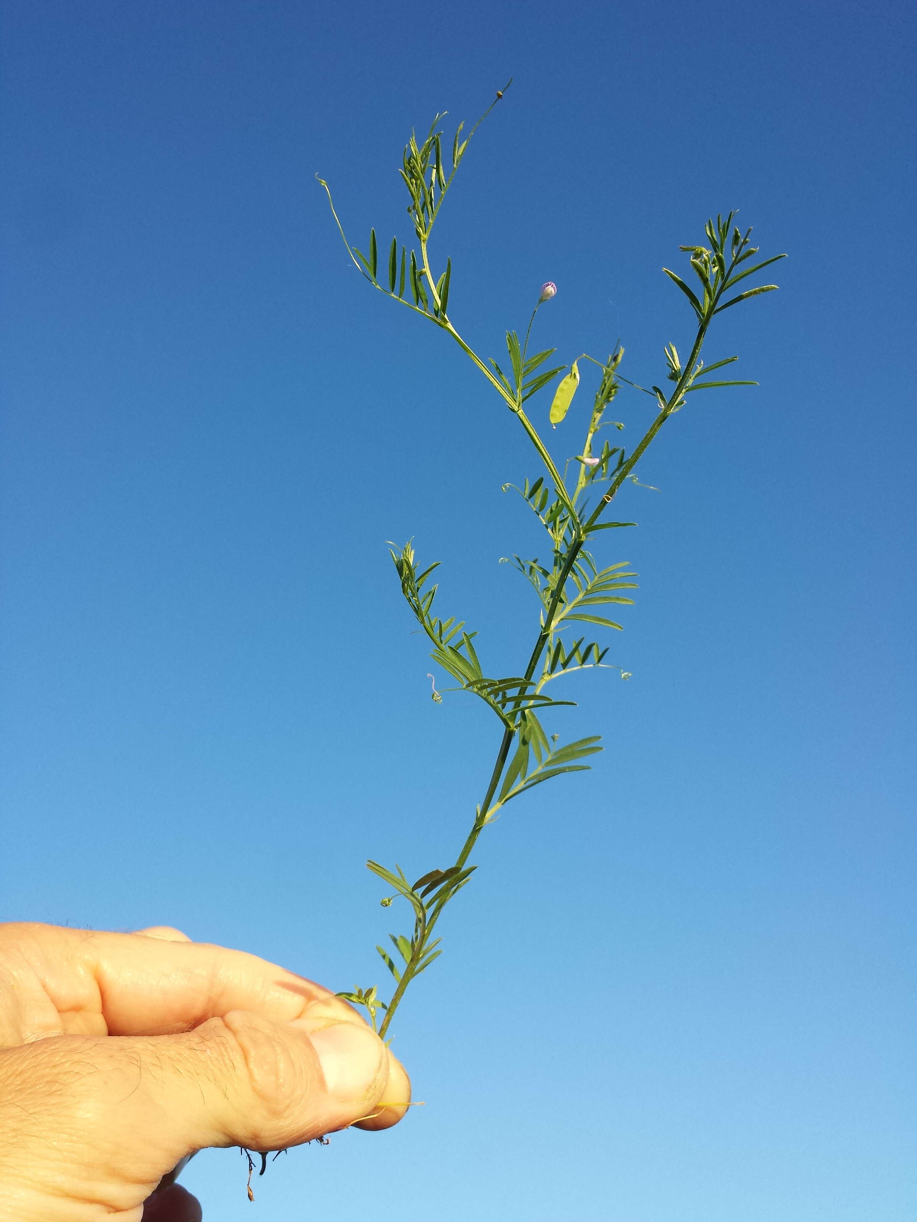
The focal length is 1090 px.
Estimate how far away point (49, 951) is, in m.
0.243
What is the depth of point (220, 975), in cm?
25.5
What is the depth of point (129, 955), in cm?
25.3
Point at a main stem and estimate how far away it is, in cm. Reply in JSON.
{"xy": [550, 611], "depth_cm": 18.2}
